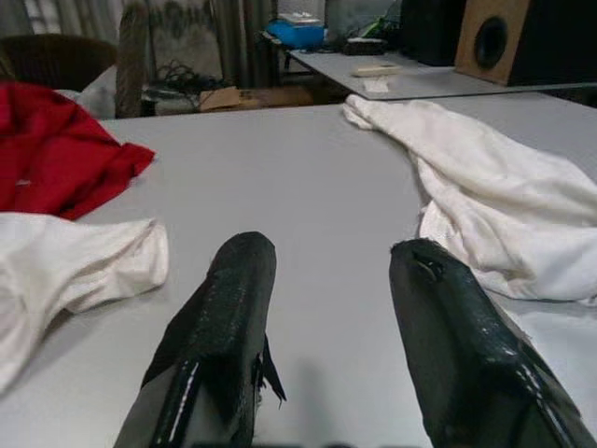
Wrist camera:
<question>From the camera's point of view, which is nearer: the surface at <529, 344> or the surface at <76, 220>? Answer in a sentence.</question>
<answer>I'd say the surface at <529, 344>.</answer>
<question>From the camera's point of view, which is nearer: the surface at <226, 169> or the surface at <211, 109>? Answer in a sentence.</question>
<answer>I'd say the surface at <226, 169>.</answer>
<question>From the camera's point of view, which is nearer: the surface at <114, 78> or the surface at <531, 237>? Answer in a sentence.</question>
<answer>I'd say the surface at <531, 237>.</answer>
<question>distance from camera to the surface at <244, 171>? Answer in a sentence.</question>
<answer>I'd say 18.3 inches.</answer>
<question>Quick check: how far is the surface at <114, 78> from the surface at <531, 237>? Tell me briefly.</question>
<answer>Just about 51.0 inches.</answer>
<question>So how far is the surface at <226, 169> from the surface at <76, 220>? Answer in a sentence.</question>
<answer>It comes to 6.9 inches.</answer>
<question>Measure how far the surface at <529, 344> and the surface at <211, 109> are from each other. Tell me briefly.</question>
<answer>About 50.7 inches, straight-line.</answer>
